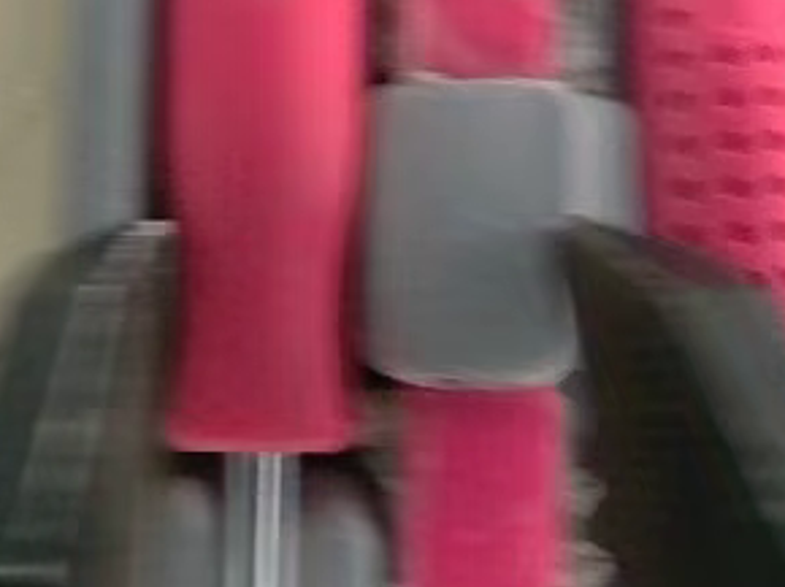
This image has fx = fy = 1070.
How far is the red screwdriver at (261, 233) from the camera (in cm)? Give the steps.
Physical size ≈ 1.7 cm
Edges: (180, 233), (350, 233)
Size in pixels = 350 - 180 = 170 px
Depth = focal length × physical size / size in pixels = 1070 × 1.7 / 170 = 10.7 cm
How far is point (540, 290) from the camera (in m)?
0.106
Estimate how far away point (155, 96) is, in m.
0.110
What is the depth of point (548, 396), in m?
0.106
